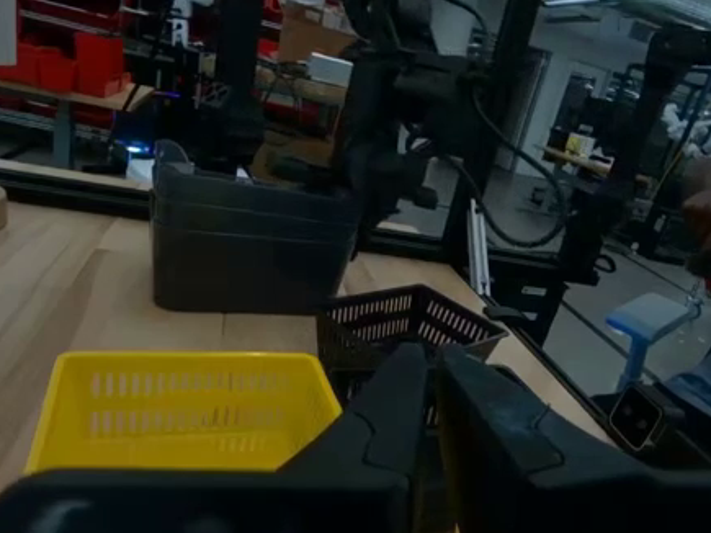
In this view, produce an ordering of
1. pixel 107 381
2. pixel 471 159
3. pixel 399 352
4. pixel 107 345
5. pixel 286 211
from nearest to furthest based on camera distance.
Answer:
pixel 399 352 < pixel 107 381 < pixel 107 345 < pixel 286 211 < pixel 471 159

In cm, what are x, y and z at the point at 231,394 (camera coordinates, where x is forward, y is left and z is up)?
(35.2, 8.1, -8.5)

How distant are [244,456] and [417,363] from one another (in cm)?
28.5

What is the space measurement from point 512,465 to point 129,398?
0.32m

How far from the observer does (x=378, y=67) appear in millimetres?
505

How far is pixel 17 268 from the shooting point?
0.52 metres

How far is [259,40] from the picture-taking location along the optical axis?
2.183ft

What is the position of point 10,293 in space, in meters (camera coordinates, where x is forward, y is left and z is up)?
(0.475, 0.299, -0.024)

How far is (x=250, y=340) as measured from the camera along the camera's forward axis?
48.4cm

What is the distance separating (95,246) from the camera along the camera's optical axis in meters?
0.61

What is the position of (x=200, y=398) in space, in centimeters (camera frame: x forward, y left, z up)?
(34.6, 10.0, -8.5)

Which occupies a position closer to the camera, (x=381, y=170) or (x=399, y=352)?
(x=399, y=352)

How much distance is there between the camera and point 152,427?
1.121 ft

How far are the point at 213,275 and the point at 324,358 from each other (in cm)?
13.6

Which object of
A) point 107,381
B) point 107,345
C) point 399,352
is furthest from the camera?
point 107,345

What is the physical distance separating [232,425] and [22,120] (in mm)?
3651

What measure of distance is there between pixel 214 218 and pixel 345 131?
0.16 metres

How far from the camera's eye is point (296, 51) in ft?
9.04

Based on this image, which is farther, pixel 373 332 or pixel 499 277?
pixel 499 277

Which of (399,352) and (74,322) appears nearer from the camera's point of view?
(399,352)

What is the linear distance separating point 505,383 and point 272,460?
0.29 meters

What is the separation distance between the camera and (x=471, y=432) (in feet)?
0.26

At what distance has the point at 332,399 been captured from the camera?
1.064 feet
